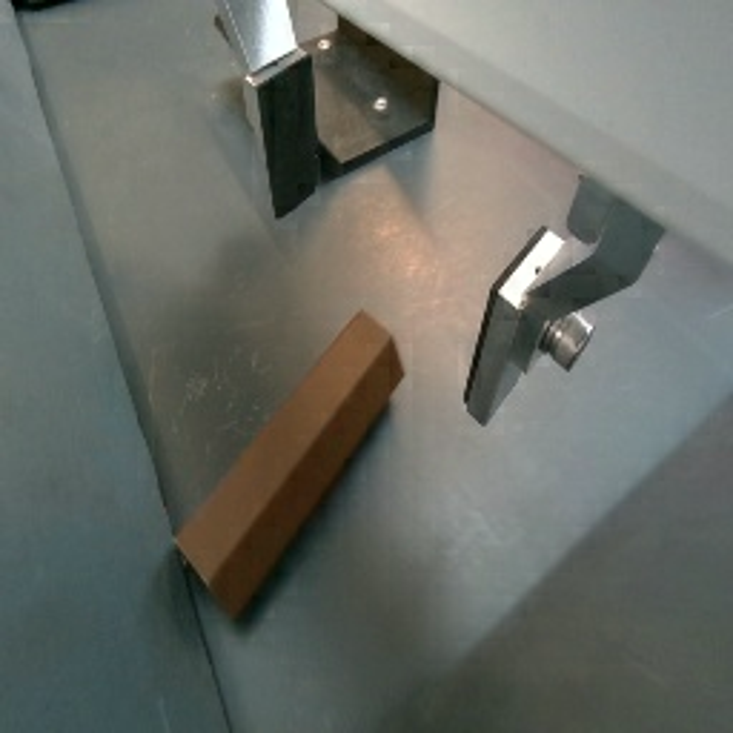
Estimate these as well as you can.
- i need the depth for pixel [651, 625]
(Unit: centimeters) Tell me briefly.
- Pixel [651, 625] sits 12.6 centimeters from the camera.
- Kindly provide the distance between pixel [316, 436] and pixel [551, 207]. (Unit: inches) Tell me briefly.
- The vector from pixel [316, 436] to pixel [551, 207] has a length of 7.6 inches.
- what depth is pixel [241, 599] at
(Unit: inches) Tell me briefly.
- From the lens, pixel [241, 599] is about 5.9 inches away.
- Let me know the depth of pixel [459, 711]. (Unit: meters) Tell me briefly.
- In this image, the depth of pixel [459, 711] is roughly 0.135 meters.
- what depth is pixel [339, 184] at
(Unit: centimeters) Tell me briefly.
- Pixel [339, 184] sits 27.8 centimeters from the camera.
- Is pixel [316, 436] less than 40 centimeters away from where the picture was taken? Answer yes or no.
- yes
